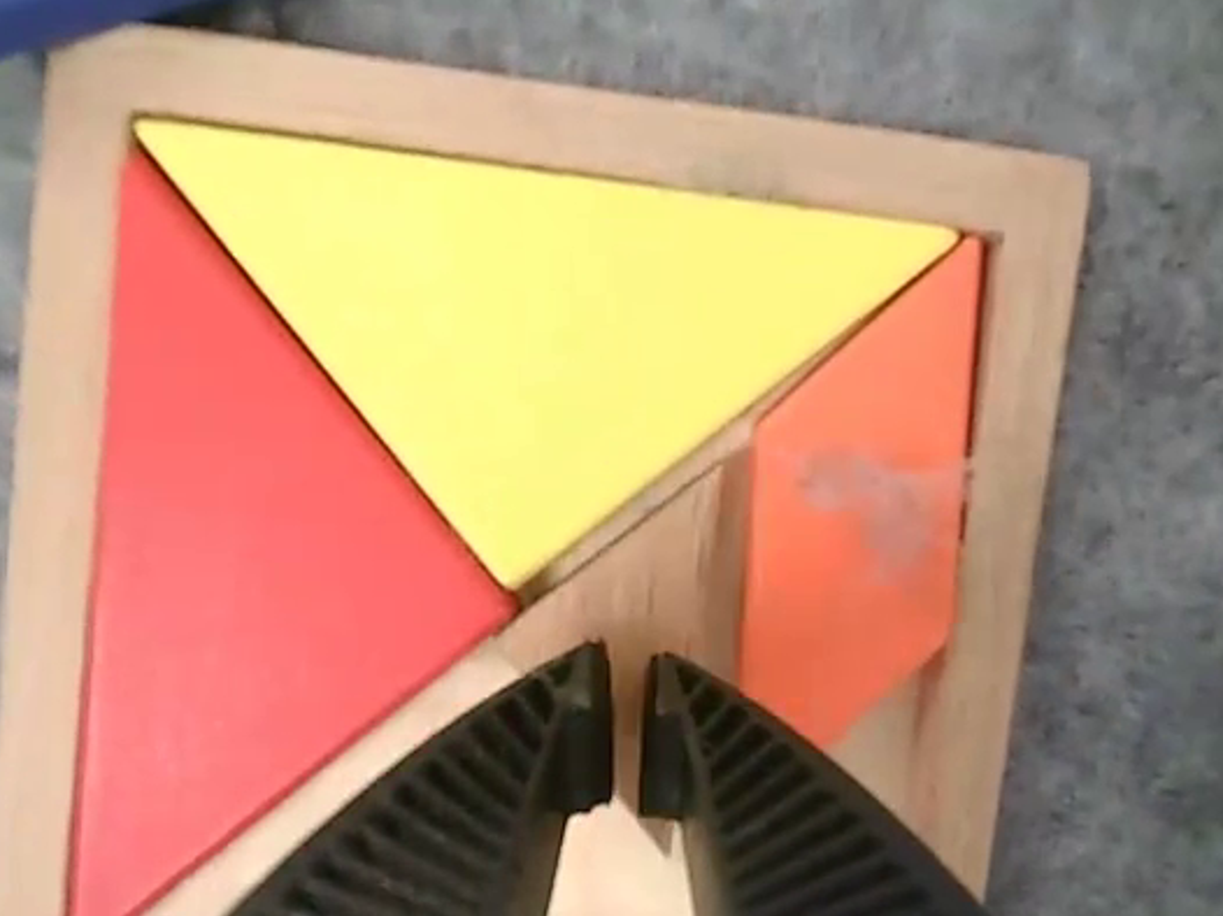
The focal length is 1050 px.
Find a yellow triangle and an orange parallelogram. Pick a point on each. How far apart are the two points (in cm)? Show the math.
Yellow triangle: pixel (535, 326), depth ~ 12.6 cm
Orange parallelogram: pixel (861, 535), depth ~ 12.9 cm
Offset in the image plane ~ 4.7 cm
Depth offset = 12.9 - 12.6 = 0.3 cm
Distance = sqrt(offset in the image plane**2 + depth offset**2) = sqrt(4.7**2 + 0.3**2) = 4.7 cm
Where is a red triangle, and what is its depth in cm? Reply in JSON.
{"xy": [233, 556], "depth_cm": 12.5}
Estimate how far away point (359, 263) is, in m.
0.124
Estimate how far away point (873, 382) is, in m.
0.127
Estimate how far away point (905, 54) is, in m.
0.132
